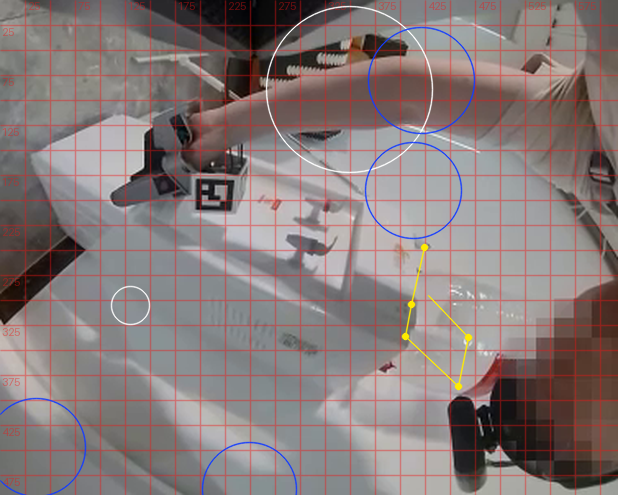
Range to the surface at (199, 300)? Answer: 0.438 m
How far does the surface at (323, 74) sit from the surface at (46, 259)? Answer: 0.845 m
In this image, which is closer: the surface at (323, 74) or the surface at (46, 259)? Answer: The surface at (323, 74)
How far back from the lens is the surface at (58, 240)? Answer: 0.517 m
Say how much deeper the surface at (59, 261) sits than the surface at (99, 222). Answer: 0.129 m
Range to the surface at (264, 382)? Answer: 0.531 m
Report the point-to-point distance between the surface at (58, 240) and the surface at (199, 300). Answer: 0.542 m
